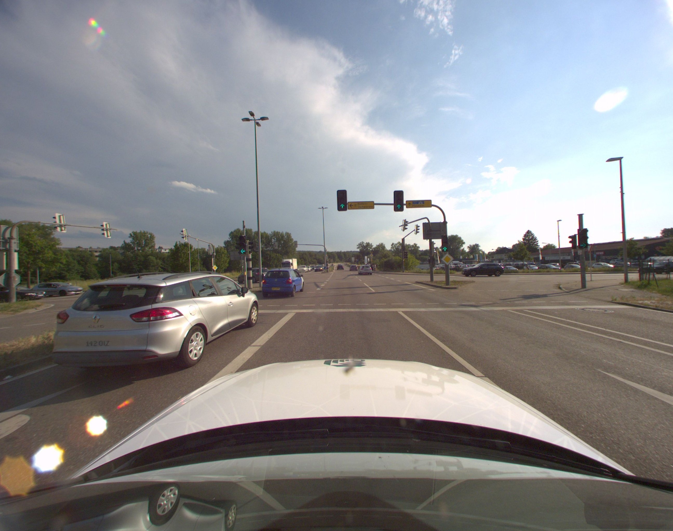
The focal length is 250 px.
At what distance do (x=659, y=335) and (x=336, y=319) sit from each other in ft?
22.6

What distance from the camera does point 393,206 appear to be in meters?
16.4

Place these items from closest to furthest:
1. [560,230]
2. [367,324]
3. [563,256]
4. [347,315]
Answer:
1. [367,324]
2. [347,315]
3. [560,230]
4. [563,256]

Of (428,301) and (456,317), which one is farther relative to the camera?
(428,301)

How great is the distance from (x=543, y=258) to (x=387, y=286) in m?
79.5

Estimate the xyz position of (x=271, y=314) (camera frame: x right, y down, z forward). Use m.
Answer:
(-2.23, 1.60, 8.09)

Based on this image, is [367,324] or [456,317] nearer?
[367,324]

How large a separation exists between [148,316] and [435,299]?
10123 millimetres

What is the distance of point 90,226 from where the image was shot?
20824 mm

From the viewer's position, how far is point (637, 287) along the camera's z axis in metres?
13.0

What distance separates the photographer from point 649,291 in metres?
11.4

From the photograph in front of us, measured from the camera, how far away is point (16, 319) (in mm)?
10085

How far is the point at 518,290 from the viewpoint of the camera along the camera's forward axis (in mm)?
14090

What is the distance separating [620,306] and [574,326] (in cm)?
449

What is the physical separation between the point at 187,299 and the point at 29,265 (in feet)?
162

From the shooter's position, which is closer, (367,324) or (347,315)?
(367,324)

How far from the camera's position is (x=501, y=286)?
16793mm

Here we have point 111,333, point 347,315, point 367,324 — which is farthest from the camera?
point 347,315

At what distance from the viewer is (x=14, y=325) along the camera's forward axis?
28.4ft

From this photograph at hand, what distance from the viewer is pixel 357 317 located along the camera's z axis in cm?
735

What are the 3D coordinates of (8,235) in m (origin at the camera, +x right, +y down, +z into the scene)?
(-21.18, -1.76, 16.01)

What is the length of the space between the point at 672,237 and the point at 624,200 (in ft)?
140

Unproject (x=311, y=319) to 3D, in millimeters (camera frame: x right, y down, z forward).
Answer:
(-861, 1563, 7196)
